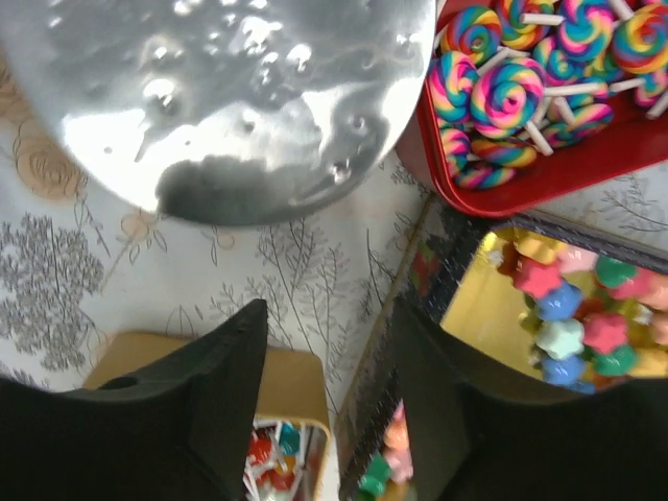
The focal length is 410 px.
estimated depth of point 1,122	0.17 m
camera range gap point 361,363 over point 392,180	0.04 m
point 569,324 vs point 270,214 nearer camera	Point 270,214
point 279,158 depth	0.09 m
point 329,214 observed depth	0.20 m
